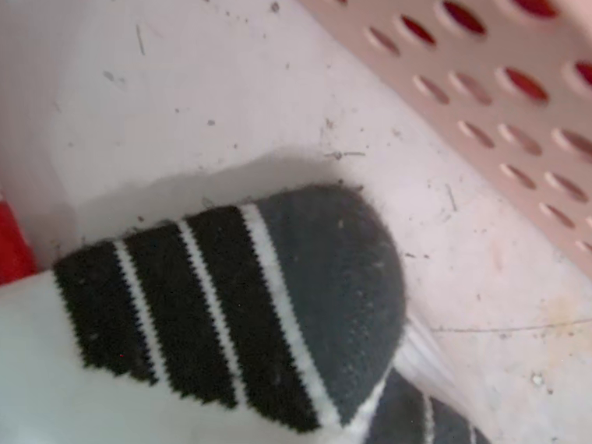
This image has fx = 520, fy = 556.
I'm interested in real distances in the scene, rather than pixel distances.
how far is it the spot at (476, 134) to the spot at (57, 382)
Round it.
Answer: 4 in
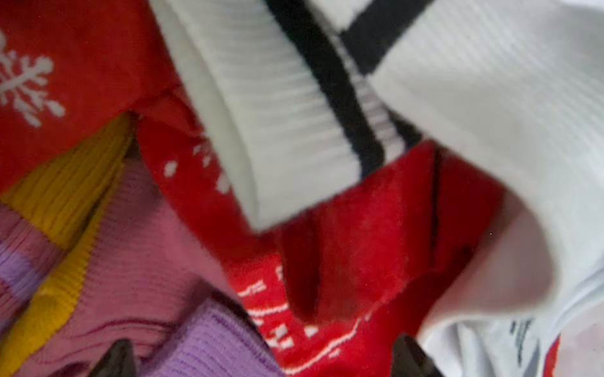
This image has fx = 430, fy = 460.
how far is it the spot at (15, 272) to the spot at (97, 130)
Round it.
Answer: 2 in
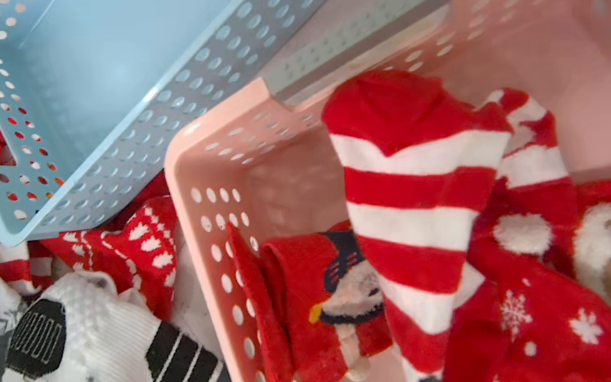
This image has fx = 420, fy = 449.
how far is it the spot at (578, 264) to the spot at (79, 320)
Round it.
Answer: 10 in
